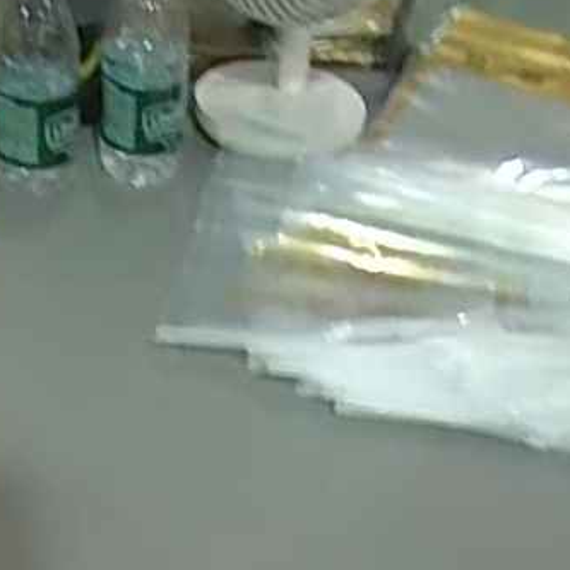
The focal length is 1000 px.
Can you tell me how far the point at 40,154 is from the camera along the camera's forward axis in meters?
0.676

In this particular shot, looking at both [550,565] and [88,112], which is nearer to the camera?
[550,565]

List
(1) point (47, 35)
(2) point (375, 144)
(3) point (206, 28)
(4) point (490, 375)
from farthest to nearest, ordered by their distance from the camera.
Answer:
(3) point (206, 28) > (2) point (375, 144) > (1) point (47, 35) > (4) point (490, 375)

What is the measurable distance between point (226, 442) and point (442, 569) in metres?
0.150

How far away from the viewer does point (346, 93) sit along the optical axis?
80.8 cm

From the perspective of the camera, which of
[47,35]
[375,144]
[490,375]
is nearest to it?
[490,375]

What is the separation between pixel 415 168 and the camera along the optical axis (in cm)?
73.6

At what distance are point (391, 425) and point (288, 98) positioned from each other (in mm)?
346

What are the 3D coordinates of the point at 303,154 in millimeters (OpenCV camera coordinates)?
(14, -95, 737)

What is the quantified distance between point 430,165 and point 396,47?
0.228 m

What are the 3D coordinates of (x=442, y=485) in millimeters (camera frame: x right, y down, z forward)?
(91, 116, 576)

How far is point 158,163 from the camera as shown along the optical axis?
0.719 meters

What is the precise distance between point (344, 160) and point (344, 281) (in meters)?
0.133

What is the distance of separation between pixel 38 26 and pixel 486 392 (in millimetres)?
372

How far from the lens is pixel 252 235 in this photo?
66.7cm

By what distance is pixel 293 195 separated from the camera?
0.698 metres

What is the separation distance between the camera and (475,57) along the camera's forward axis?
90.6cm

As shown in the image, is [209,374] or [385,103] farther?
[385,103]

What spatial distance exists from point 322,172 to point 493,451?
248 mm

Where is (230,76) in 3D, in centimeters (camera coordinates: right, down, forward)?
(-4.6, -17.2, 83.2)

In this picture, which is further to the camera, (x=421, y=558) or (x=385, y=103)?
(x=385, y=103)

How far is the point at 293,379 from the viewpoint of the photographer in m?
0.571

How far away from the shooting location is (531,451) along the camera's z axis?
569mm
